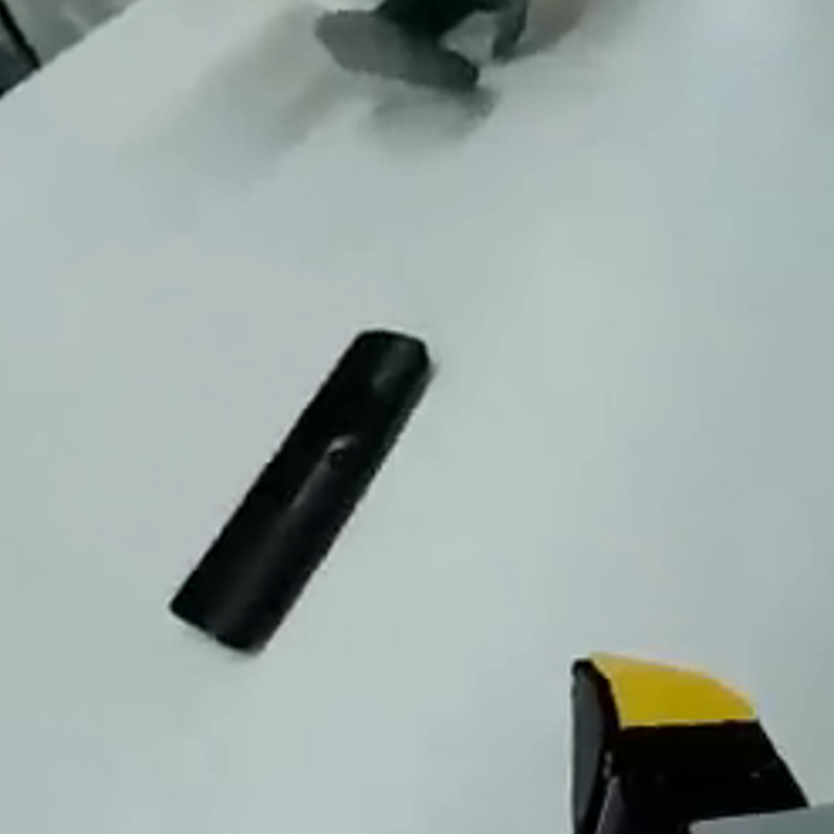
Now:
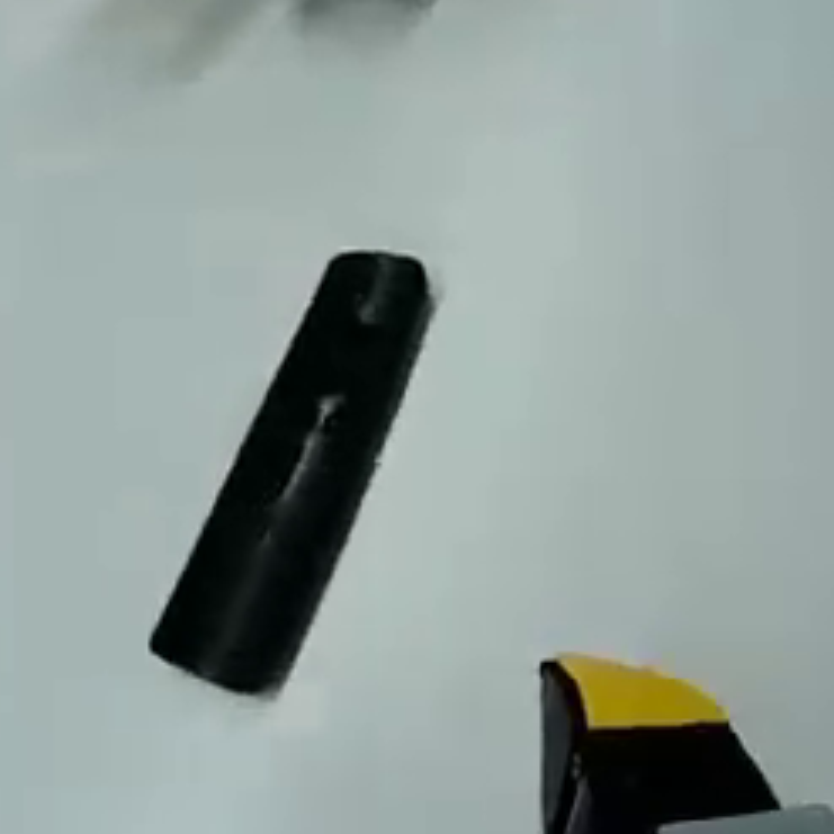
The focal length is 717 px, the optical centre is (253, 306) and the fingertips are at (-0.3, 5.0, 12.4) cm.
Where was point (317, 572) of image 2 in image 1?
[307, 566]
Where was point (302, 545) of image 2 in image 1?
[300, 543]
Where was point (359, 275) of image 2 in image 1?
[377, 350]
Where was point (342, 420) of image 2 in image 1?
[345, 457]
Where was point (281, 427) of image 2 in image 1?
[299, 454]
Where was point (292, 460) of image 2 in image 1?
[302, 479]
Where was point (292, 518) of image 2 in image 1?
[297, 521]
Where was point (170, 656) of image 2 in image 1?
[185, 616]
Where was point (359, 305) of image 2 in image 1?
[373, 374]
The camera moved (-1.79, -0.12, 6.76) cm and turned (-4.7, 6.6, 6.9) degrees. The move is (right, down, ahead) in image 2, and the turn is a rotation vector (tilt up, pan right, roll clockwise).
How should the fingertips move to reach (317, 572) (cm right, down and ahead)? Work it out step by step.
Same point in image 1: (307, 566)
Lens distortion: small
Corrected for the turn = (307, 566) rotated by (4.7, -6.6, -6.9) degrees = (251, 497)
Disparity in y = 497 - 572 = -75 px
Pixels from centre = 497 - 306 = 191 px
Depth = (focal length · move down - pixels from centre · move ahead) / disparity = (717 · (-0.12) - 191 · 6.76) / (-75) = (-86.04 - 1291.16) / (-75) = -1377.2 / (-75) = 18.4 cm
Right of the camera ≈ 1.7 cm
Down from the camera ≈ 7.2 cm
From the fingertips = (right, down, depth) - fingertips = (1.7, 7.2, 18.4) - (-0.3, 5.0, 12.4) = (2.0, 2.2, 6.0) cm
If I closed now, would that point be between the fingertips? no
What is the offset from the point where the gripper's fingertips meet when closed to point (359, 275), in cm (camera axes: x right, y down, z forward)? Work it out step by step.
Same point in image 1: (377, 350)
Lens distortion: small
Corrected for the turn = (377, 350) rotated by (4.7, -6.6, -6.9) degrees = (294, 281)
Disparity in x = 294 - 359 = -65 px
Pixels from centre = 294 - 253 = 41 px
Depth = (focal length · move right - pixels from centre · move ahead) / disparity = (717 · (-1.79) - 41 · 6.76) / (-65) = (-1283.43 - 277.16) / (-65) = -1560.59 / (-65) = 24.0 cm
Right of the camera = (x - centre x) · depth / focal length = (359 - 253) · 24.0 / 717 = 3.5 cm
Down from the camera = (y - centre y) · depth / focal length = (275 - 306) · 24.0 / 717 = -1.0 cm
From the fingertips = (right, down, depth) - fingertips = (3.5, -1.0, 24.0) - (-0.3, 5.0, 12.4) = (3.8, -6.0, 11.6) cm
If I closed now, would that point be between the fingertips? no
